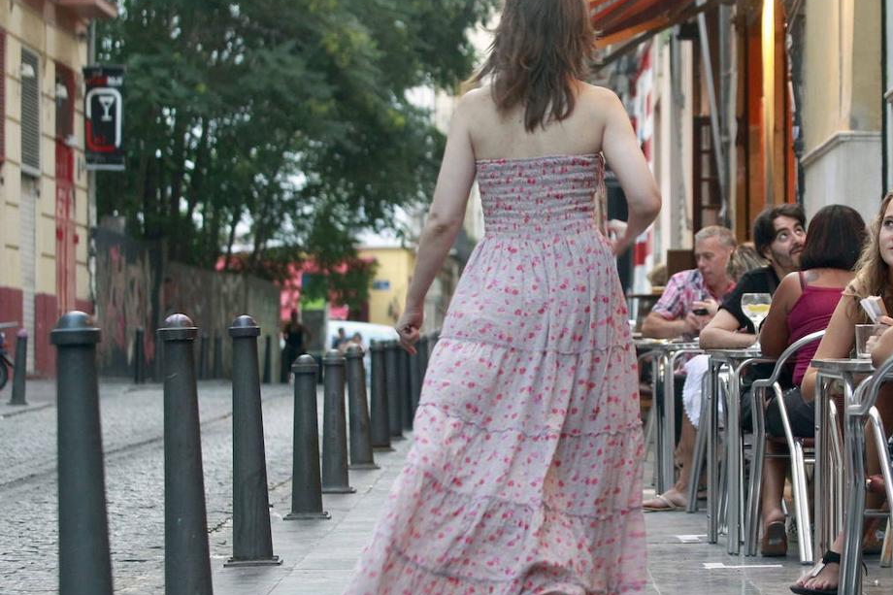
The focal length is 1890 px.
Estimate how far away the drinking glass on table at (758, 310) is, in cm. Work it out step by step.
Edges: (756, 293), (756, 332)
Actual size ≈ 17.9 cm
Apparent size = 332 - 293 = 39 px
Distance from the camera = focal length × actual size / apparent size = 1890 × 17.9 / 39 = 867.5 cm
